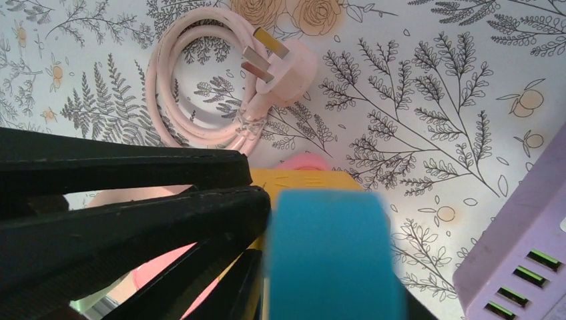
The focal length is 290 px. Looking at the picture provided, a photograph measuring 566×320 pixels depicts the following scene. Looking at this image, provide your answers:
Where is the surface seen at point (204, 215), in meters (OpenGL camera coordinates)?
(-0.020, -0.013, -0.073)

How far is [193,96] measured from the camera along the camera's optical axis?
211 mm

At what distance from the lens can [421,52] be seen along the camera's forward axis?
0.497ft

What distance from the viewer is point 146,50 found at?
220 millimetres

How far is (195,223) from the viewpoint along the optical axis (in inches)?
2.81

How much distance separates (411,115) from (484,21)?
0.055 metres

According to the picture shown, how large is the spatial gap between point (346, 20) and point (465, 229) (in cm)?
13.6

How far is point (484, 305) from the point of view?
134 mm

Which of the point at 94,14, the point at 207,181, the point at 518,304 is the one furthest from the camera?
the point at 94,14

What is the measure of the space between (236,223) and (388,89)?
12.2 centimetres

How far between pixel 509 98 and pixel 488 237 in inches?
2.81

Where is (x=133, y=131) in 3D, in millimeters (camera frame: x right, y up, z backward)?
(-127, 27, -240)

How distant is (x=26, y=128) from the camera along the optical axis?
0.978 ft

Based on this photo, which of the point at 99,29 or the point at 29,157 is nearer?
the point at 29,157

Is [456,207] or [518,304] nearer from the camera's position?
[518,304]

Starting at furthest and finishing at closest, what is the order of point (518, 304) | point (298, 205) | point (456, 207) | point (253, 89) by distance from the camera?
point (253, 89) > point (456, 207) > point (518, 304) > point (298, 205)

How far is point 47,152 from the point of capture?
73 mm

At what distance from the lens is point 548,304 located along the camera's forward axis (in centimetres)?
12.5

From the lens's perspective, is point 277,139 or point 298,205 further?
point 277,139

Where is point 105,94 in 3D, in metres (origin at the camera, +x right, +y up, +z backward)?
(-0.154, 0.059, -0.245)

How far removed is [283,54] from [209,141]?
85 millimetres

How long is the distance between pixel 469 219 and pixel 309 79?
0.385 feet

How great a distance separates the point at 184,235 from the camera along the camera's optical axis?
0.231 ft
